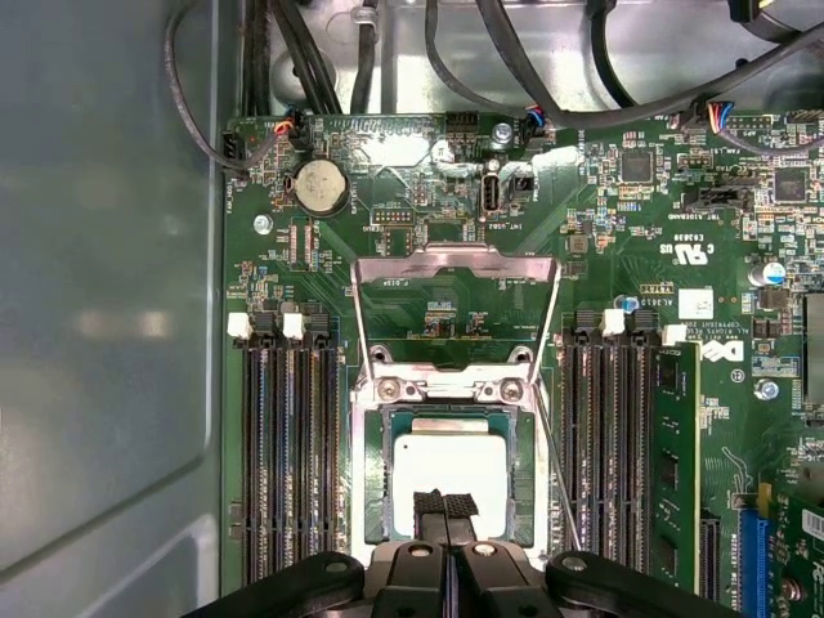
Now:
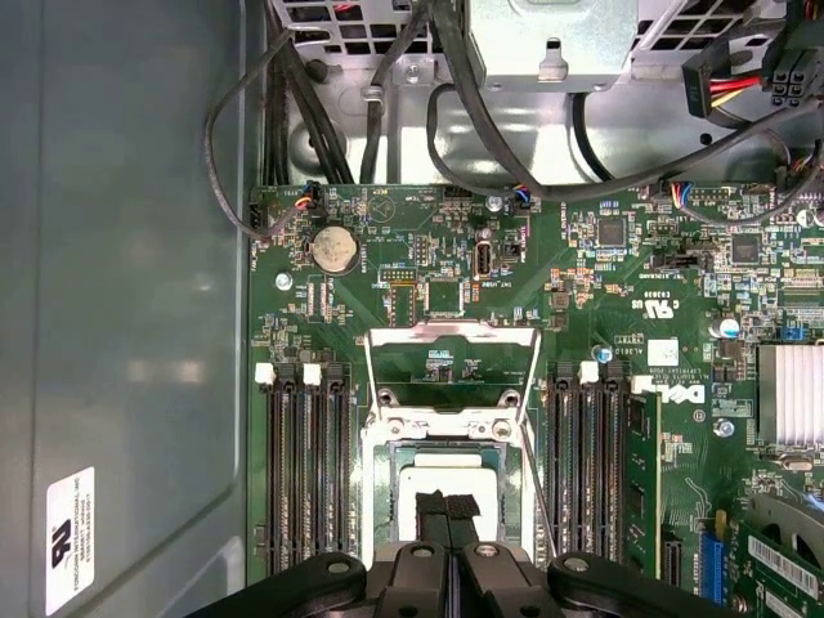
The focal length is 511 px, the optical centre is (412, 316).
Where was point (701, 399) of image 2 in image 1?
[739, 357]
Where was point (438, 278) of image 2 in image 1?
[438, 220]
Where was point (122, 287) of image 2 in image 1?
[48, 190]
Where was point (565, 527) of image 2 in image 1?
[584, 503]
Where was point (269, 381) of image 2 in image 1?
[245, 335]
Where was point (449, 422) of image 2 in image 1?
[452, 382]
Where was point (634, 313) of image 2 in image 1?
[662, 259]
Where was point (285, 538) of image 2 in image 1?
[264, 517]
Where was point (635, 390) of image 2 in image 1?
[667, 343]
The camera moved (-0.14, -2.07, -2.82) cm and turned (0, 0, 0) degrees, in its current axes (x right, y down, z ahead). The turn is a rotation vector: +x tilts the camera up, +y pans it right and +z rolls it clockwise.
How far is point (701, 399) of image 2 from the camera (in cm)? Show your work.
In image 1: (739, 357)
Lens distortion: small
Corrected for the turn = (739, 357) rotated by (0, 0, 0) degrees = (739, 357)
Disparity in y = 357 - 399 = -42 px
Pixels from centre = 357 - 316 = 41 px
Depth = (focal length * move down - pixels from centre * move ahead) / disparity = (511 * (-2.07) - 41 * (-2.82)) / (-42) = (-1057.77 - (-115.62)) / (-42) = -942.15 / (-42) = 22.4 cm
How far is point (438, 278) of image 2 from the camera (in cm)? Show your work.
In image 1: (438, 220)
Lens distortion: small
Corrected for the turn = (438, 220) rotated by (0, 0, 0) degrees = (438, 220)
Disparity in y = 220 - 278 = -58 px
Pixels from centre = 220 - 316 = -96 px
Depth = (focal length * move down - pixels from centre * move ahead) / disparity = (511 * (-2.07) - (-96) * (-2.82)) / (-58) = (-1057.77 - 270.72) / (-58) = -1328.49 / (-58) = 22.9 cm
